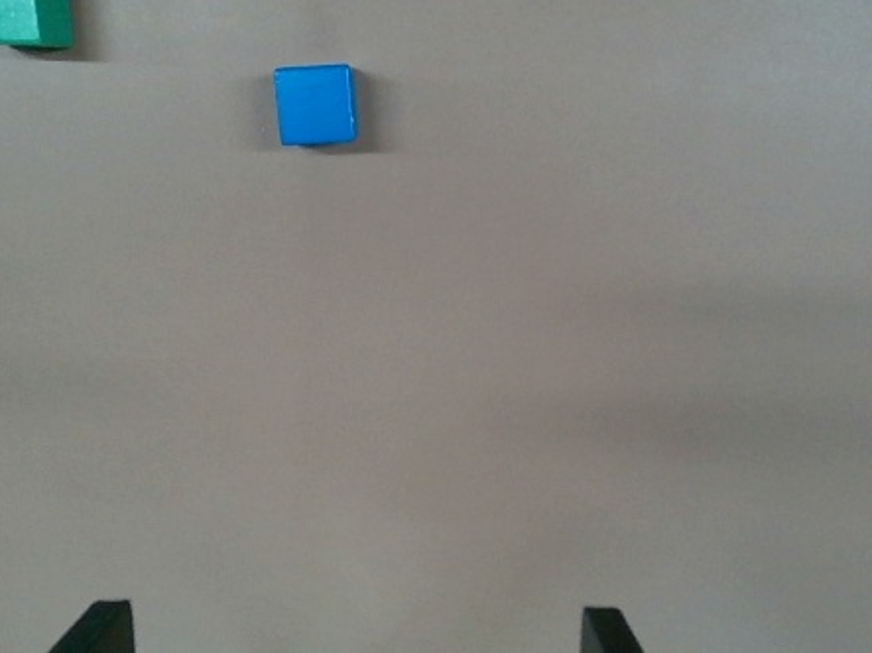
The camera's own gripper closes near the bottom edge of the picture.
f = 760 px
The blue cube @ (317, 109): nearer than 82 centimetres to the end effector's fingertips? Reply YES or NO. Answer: YES
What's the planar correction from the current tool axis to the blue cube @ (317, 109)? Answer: left by 5.0 centimetres, up by 17.5 centimetres
